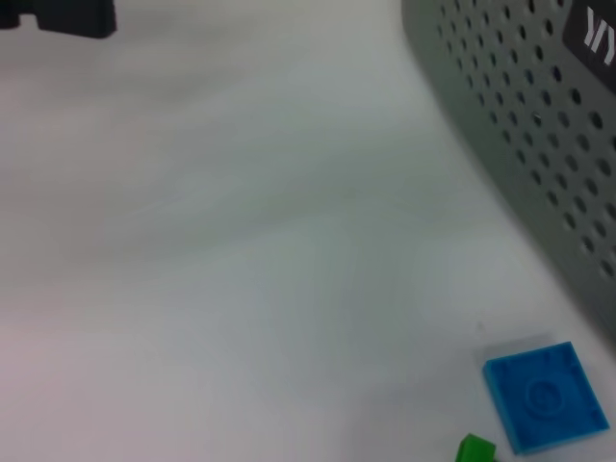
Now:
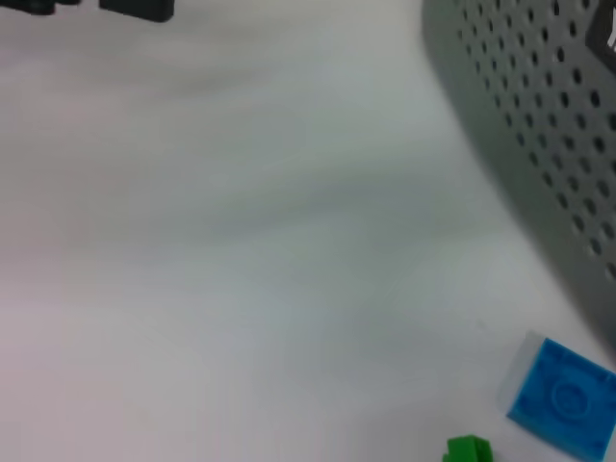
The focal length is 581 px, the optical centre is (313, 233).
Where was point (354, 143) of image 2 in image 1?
[342, 147]
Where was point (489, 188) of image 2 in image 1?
[480, 184]
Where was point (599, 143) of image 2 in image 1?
[583, 142]
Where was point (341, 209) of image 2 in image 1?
[332, 216]
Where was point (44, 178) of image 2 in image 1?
[34, 206]
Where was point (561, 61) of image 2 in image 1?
[540, 59]
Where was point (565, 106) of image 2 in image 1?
[547, 104]
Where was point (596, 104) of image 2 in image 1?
[577, 102]
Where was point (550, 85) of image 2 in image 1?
[531, 83]
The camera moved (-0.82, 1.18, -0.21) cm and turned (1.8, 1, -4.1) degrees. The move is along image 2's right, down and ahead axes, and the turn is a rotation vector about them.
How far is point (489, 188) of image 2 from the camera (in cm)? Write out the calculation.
In image 1: (480, 184)
Lens distortion: small
Corrected for the turn = (480, 184) rotated by (-1.8, -1, 4.1) degrees = (471, 214)
Shift in y = 214 - 188 = 26 px
Pixels from centre = 214 - 233 = -19 px
Depth = (focal length * move down - pixels from centre * move ahead) / shift = (581 * 1.18 - (-19) * (-0.21)) / 26 = (685.58 - 3.99) / 26 = 681.59 / 26 = 26.2 cm
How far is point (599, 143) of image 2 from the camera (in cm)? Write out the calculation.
In image 1: (583, 142)
Lens distortion: small
Corrected for the turn = (583, 142) rotated by (-1.8, -1, 4.1) degrees = (575, 180)
Shift in y = 180 - 143 = 37 px
Pixels from centre = 180 - 233 = -53 px
Depth = (focal length * move down - pixels from centre * move ahead) / shift = (581 * 1.18 - (-53) * (-0.21)) / 37 = (685.58 - 11.13) / 37 = 674.45 / 37 = 18.2 cm
